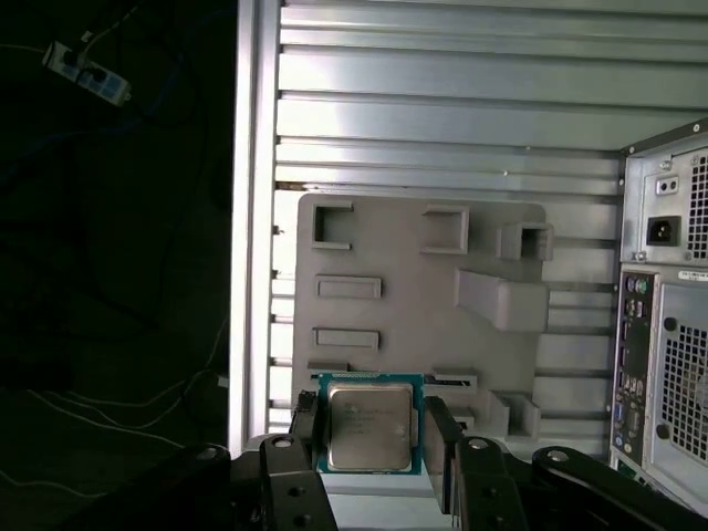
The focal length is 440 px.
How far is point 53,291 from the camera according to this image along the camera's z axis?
49.19 inches

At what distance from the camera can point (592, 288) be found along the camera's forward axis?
0.393m

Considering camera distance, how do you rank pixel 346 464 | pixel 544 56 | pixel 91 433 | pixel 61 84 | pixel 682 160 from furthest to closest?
1. pixel 91 433
2. pixel 61 84
3. pixel 544 56
4. pixel 682 160
5. pixel 346 464

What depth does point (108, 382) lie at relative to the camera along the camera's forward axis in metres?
1.271

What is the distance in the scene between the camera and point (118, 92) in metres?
1.196

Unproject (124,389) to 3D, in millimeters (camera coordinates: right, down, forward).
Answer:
(-665, 339, 1272)

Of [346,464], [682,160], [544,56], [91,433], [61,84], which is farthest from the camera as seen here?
[91,433]

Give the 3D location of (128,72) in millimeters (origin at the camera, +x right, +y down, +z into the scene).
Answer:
(-618, -559, 1203)

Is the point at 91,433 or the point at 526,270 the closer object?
the point at 526,270

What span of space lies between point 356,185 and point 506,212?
13.4cm

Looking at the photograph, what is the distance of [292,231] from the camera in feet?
1.293

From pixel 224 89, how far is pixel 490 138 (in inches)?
40.43

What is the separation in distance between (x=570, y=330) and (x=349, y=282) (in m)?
0.206

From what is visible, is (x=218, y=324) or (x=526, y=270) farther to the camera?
(x=218, y=324)

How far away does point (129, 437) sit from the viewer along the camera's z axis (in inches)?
50.49

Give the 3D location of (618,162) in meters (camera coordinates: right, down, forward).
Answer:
(0.238, -0.100, 0.386)

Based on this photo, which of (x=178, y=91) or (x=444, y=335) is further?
(x=178, y=91)

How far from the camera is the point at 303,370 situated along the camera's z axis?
39.5 cm

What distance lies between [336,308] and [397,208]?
0.102 m

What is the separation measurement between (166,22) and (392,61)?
1.106 metres

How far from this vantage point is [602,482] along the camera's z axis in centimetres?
9.5

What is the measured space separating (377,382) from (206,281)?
1.170 metres

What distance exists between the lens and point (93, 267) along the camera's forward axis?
48.84 inches
